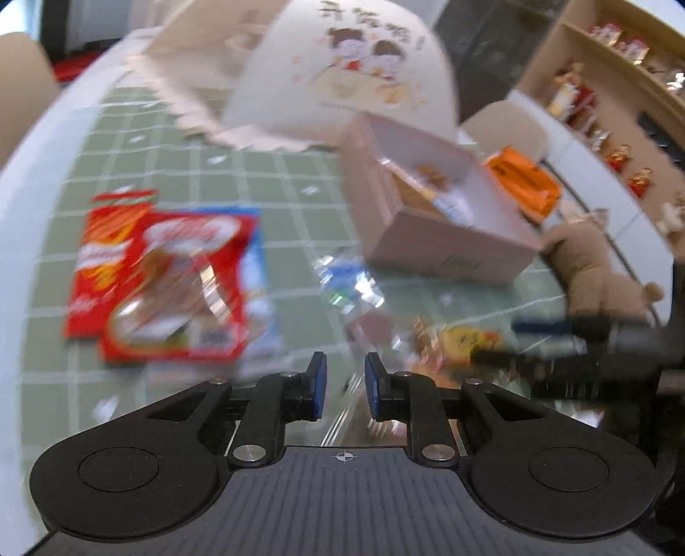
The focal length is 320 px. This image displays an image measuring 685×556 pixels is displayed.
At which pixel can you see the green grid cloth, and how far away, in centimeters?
(300, 214), 29.7 centimeters

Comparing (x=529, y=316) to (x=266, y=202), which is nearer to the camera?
(x=266, y=202)

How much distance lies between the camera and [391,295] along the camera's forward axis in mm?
277

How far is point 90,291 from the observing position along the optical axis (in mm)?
166

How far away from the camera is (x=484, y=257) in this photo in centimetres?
30.3

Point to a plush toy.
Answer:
(595, 270)

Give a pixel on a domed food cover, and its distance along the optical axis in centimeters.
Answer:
[343,73], 35.7 centimeters

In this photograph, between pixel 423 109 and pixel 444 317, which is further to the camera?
pixel 423 109

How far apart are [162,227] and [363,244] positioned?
17.4 centimetres

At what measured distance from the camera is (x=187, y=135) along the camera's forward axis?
1.023 feet

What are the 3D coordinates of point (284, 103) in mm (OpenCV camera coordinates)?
(-72, -223, 347)

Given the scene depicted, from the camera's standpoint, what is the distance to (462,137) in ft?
2.177

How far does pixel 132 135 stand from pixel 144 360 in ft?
0.905

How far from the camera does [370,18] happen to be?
342mm

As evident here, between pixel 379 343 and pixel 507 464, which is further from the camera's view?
pixel 379 343

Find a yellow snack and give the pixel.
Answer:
[469,342]

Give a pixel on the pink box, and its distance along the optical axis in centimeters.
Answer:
(428, 240), 27.1 centimeters

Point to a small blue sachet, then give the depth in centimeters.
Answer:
(349, 280), 26.9 centimeters

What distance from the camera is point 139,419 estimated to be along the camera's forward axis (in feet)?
0.208

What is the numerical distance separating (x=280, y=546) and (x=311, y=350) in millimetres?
182

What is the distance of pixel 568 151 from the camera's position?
98.0 cm

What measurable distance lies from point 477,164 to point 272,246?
32.5 centimetres

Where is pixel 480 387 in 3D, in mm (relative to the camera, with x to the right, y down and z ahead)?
(42, 32, 87)
